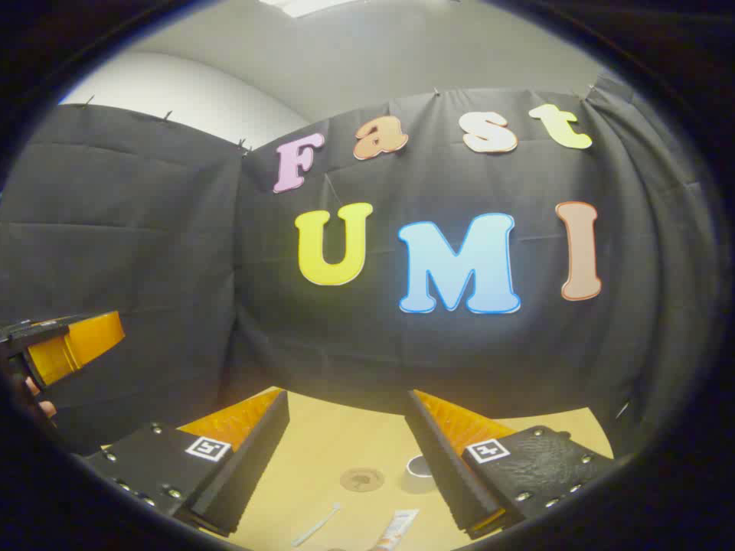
camera to the surface at x=305, y=420 longer than camera to the surface at x=318, y=281? (yes/no)

no

Depth estimate for the surface at x=485, y=272, please. Reply in plain English.

The distance between the lens and the surface at x=485, y=272 is 62.3 cm.

From the camera's point of view, which is nearer: the surface at x=416, y=286 or the surface at x=338, y=175? Reply in plain English.

Of the surface at x=338, y=175 and the surface at x=416, y=286, the one nearer the lens is the surface at x=416, y=286.

the depth at the surface at x=383, y=167? Reply in plain English.

Seen from the camera, the surface at x=383, y=167 lies at a depth of 81.1 cm.

Give the 3D distance separating the surface at x=383, y=167 and the surface at x=338, y=175. Reply in plain English.

The 3D distance between the surface at x=383, y=167 and the surface at x=338, y=175 comes to 18.2 cm.

